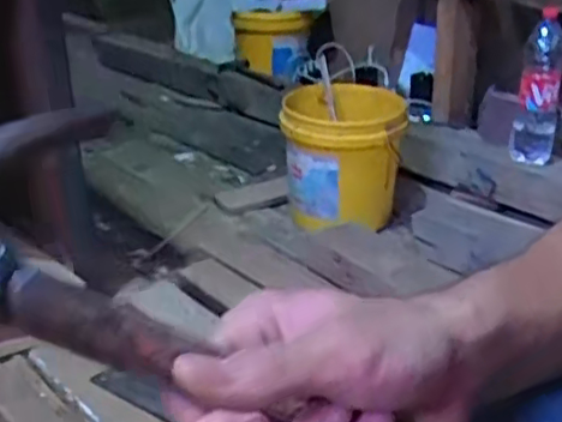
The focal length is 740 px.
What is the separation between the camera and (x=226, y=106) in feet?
7.120

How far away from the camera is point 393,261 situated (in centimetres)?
132.2

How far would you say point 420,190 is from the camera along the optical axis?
166.7 centimetres

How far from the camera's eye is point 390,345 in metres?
0.244

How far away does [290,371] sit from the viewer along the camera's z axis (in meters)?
0.226

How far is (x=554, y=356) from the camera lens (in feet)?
1.097

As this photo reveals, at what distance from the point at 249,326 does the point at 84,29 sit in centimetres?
273.0

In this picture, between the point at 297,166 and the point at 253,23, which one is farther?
the point at 253,23

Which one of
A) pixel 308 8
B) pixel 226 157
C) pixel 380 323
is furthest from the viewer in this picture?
pixel 308 8

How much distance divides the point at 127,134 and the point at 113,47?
2.578ft

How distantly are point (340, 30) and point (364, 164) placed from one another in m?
0.969

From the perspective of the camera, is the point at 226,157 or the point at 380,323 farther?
the point at 226,157

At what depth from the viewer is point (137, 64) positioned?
2.704 meters

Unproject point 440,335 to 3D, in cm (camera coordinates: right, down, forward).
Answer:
(5.7, 4.5, 26.7)

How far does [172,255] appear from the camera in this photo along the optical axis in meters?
1.502

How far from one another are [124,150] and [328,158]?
78.3 centimetres

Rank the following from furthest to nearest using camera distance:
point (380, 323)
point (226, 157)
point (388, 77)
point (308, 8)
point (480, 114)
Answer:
point (308, 8)
point (388, 77)
point (226, 157)
point (480, 114)
point (380, 323)

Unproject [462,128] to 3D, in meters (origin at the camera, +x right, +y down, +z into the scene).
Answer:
(0.426, -0.193, 1.732)

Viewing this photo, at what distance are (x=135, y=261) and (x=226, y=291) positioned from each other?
31.7 centimetres

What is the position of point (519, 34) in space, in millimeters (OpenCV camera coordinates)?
(554, -412, 1717)

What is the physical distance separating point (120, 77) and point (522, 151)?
158.2 cm

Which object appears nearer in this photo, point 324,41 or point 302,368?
point 302,368

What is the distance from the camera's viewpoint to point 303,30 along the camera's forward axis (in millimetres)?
2382
